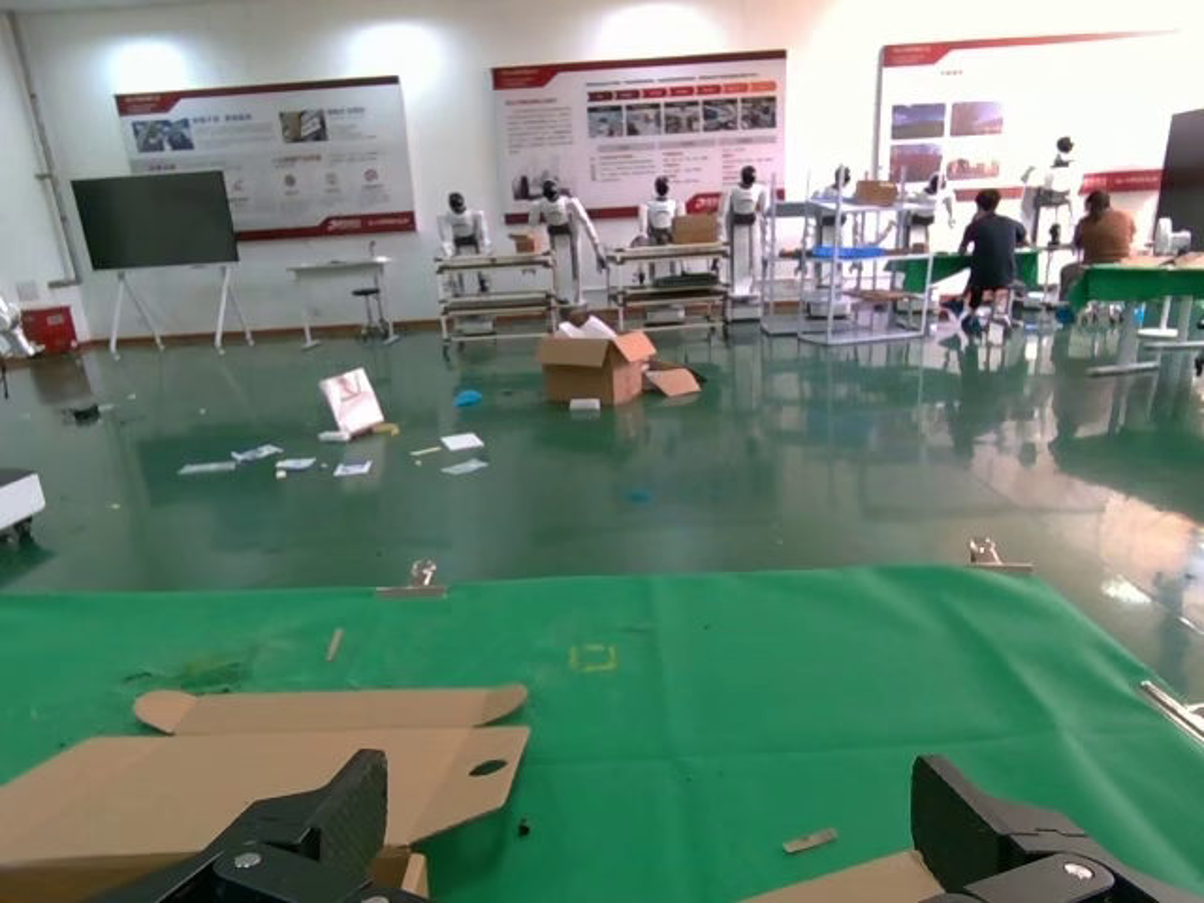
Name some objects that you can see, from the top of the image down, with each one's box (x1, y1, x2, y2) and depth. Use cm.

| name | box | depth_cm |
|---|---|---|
| white poster board | [875, 32, 1191, 201] | 654.1 |
| white poster board | [493, 51, 786, 222] | 706.1 |
| white poster board | [115, 77, 416, 241] | 702.3 |
| white humanoid robot | [1022, 135, 1082, 245] | 641.2 |
| white humanoid robot | [719, 166, 768, 297] | 690.1 |
| black display screen | [71, 171, 239, 271] | 686.6 |
| white humanoid robot | [529, 179, 608, 307] | 690.0 |
| white humanoid robot | [438, 192, 493, 295] | 693.9 |
| brown cardboard box | [672, 214, 719, 245] | 675.2 |
| white table | [288, 256, 399, 350] | 731.1 |
| red box | [21, 307, 77, 356] | 671.9 |
| brown cardboard box | [536, 331, 655, 406] | 424.2 |
| white paper sheet | [440, 433, 485, 452] | 407.2 |
| metal binder clip | [376, 559, 448, 598] | 79.4 |
| brown cardboard box | [0, 687, 529, 903] | 43.1 |

